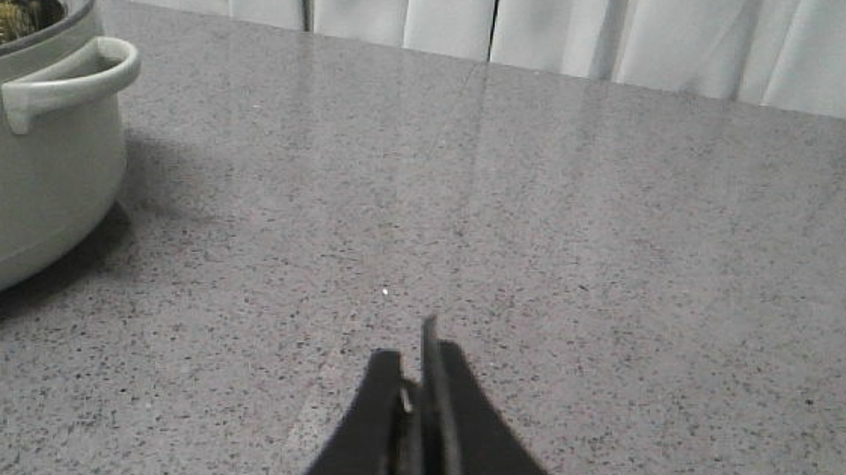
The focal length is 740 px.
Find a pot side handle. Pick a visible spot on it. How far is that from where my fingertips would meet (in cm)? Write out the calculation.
Where the fingertips would meet: pixel (423, 405), depth ≈ 11.7 cm
Pot side handle: pixel (85, 86), depth ≈ 33.6 cm
Ahead = object depth − fingertip depth = 33.6 − 11.7 = 21.9 cm
Right of the fingertips ≈ -14.6 cm
Down from the fingertips ≈ -8.4 cm
Straight-line distance = √(ahead² + right² + down²) = √(21.9² + (-14.6)² + (-8.4)²) = 27.6 cm
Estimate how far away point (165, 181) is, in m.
0.504
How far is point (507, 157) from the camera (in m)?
0.577
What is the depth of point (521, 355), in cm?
38.4
